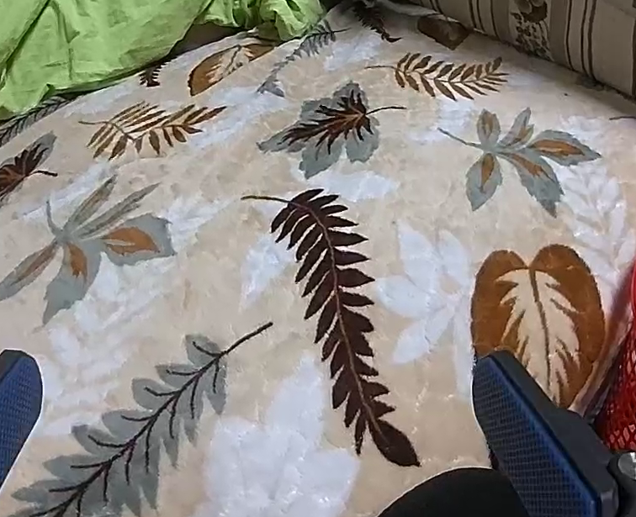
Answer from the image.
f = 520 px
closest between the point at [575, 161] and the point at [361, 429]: The point at [361, 429].
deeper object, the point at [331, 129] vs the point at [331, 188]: The point at [331, 129].
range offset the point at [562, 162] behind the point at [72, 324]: 9 cm.
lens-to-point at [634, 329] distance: 28 cm.
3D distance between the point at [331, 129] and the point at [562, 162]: 22 cm.
